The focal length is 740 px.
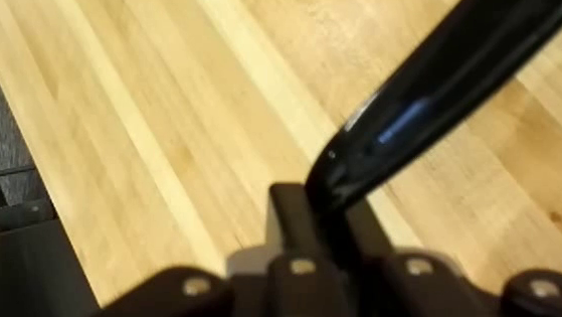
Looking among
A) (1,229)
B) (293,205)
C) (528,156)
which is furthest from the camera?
(1,229)

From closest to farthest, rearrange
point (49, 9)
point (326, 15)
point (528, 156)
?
1. point (528, 156)
2. point (326, 15)
3. point (49, 9)

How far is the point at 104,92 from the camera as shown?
520 mm

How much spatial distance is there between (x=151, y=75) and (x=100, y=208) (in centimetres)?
15.3

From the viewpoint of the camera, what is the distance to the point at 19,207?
300.9 cm

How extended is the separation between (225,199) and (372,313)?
0.277 meters

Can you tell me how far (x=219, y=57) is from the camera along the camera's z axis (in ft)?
1.301

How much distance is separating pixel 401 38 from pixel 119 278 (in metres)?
0.346

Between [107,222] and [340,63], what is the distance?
298 millimetres

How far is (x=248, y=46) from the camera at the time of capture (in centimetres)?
37.3

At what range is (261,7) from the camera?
0.359 meters

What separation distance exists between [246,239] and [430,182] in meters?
0.139

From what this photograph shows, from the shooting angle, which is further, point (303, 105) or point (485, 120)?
point (303, 105)

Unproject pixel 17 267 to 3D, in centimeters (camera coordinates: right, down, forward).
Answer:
(-97.1, 40.2, 262.9)

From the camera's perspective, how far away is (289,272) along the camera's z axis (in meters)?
0.125

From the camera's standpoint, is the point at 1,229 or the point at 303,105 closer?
the point at 303,105

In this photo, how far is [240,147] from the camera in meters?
0.397

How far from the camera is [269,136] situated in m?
0.374

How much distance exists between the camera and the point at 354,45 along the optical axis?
1.035 ft

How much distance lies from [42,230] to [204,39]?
2.560m

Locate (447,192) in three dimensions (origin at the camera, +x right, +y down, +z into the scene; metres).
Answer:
(0.063, 0.013, 0.293)

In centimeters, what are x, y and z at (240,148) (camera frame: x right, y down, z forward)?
(-2.2, -0.5, 39.7)
